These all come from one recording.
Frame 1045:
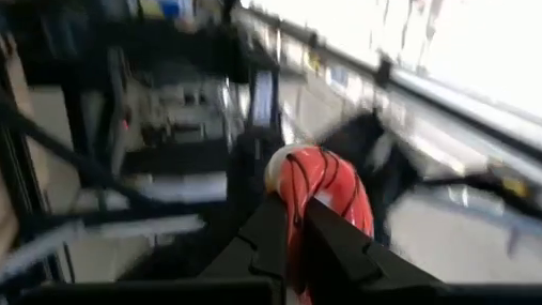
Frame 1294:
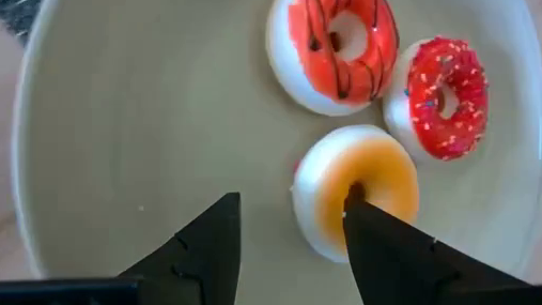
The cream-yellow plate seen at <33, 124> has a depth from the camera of 0.077m.
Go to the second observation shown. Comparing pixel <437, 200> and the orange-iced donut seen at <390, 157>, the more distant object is pixel <437, 200>.
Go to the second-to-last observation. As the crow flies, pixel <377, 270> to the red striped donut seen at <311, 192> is 0.042m.
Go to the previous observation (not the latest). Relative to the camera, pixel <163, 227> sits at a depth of 0.709m.
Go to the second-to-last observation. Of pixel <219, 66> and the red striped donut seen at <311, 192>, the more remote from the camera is pixel <219, 66>.
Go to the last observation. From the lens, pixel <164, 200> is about 0.109m away.
